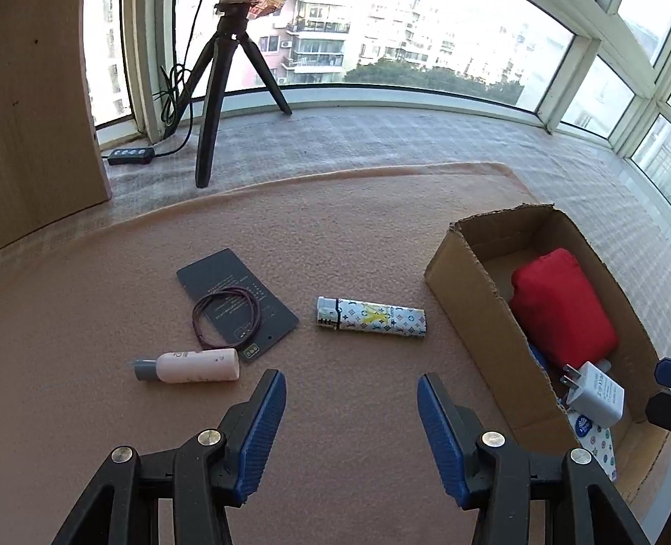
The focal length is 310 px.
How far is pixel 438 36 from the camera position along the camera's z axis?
19.70 inches

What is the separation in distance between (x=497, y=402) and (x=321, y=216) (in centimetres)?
24.4

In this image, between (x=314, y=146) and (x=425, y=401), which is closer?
(x=425, y=401)

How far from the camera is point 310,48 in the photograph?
1.472 ft

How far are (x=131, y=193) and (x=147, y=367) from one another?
230 millimetres

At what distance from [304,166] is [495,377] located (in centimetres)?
31.5

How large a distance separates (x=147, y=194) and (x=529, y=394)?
0.421 meters

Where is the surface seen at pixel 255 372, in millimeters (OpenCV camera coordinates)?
(-59, 71, 215)

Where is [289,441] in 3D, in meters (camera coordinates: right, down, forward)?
(-0.032, 0.113, 0.189)

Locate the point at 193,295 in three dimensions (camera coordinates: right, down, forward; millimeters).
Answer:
(-119, 18, 244)

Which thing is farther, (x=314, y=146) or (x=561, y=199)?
(x=561, y=199)

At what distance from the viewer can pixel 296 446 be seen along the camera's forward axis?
0.615ft

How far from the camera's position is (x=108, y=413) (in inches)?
6.79

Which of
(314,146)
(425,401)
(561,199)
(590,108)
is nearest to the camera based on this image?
(425,401)

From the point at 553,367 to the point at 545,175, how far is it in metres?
0.475

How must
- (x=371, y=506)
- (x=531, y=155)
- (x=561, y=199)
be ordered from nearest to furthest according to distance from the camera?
(x=371, y=506) < (x=561, y=199) < (x=531, y=155)

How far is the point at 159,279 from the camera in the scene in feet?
0.814

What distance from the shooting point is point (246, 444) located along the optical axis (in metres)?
0.073

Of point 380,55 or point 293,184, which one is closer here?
point 293,184

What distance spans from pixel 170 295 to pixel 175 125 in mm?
283

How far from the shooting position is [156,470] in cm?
6.3

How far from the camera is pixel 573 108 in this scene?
2.610 feet

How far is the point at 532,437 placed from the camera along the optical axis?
0.600 feet
